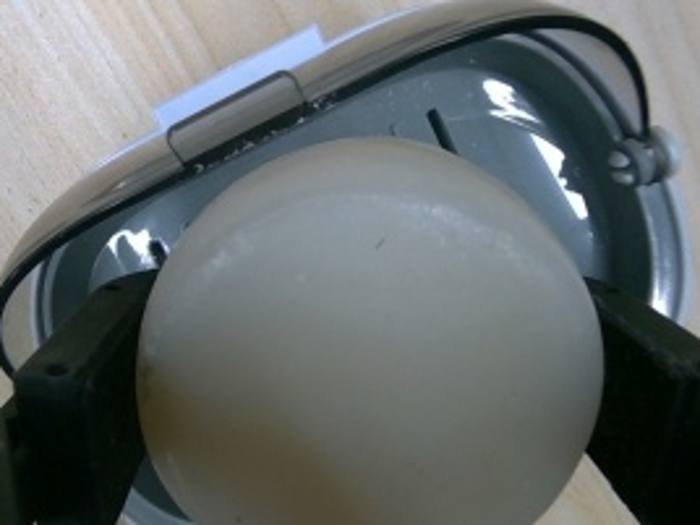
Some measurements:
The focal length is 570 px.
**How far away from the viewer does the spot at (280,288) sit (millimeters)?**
70

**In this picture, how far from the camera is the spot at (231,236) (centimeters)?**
6.9

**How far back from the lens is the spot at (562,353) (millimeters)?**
75

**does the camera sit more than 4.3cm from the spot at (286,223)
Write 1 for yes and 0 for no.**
1

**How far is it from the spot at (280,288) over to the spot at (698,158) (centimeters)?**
13.4

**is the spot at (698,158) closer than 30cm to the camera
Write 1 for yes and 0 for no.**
1

